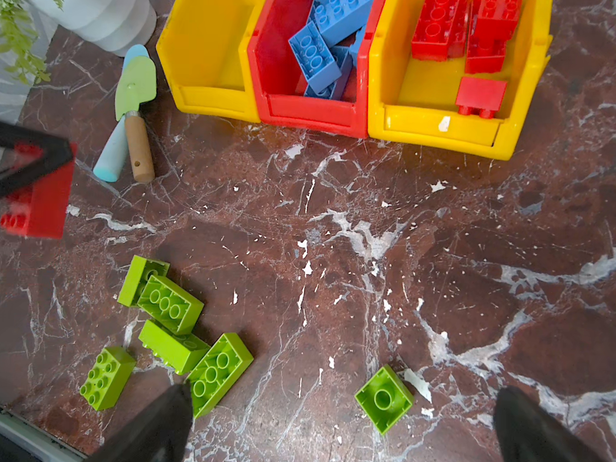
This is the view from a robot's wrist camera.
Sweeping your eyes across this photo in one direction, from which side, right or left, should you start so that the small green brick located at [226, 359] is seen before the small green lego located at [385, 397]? Left
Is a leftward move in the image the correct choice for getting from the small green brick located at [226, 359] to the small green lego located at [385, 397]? No
